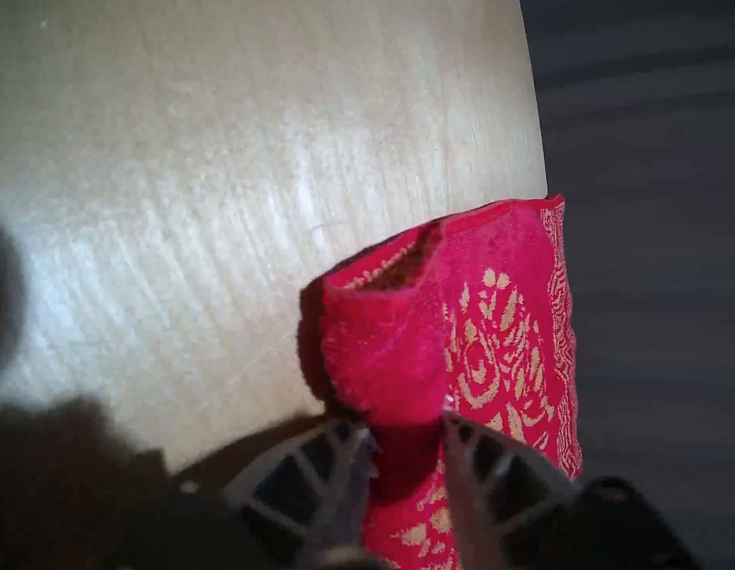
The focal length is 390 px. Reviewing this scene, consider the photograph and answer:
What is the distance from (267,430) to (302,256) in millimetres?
46

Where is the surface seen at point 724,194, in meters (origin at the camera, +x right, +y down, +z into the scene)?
(0.701, -0.191, 0.620)

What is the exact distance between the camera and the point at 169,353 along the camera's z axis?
0.255 feet

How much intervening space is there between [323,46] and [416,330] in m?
0.091

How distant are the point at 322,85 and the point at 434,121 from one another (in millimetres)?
70

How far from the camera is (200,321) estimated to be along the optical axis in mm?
83

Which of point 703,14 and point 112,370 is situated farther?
point 703,14

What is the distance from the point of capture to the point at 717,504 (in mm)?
745

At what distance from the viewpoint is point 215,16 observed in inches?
3.39

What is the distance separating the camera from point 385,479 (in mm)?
116

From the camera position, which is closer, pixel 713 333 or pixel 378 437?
pixel 378 437

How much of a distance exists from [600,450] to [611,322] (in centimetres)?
37.8

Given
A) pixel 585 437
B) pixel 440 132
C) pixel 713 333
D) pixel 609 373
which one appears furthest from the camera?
pixel 585 437

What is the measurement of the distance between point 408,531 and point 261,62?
0.495 ft

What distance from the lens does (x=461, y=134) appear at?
0.192 metres

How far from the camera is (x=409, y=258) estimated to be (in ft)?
0.446

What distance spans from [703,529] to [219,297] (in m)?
1.350

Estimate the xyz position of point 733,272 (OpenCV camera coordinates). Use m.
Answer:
(0.756, -0.035, 0.646)

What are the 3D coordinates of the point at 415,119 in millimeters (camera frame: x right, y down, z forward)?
(19, -68, 156)

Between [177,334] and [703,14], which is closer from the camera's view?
[177,334]

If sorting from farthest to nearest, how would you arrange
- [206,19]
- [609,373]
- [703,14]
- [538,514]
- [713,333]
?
[609,373]
[713,333]
[703,14]
[206,19]
[538,514]

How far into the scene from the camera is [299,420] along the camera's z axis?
0.338 ft

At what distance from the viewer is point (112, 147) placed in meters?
0.070
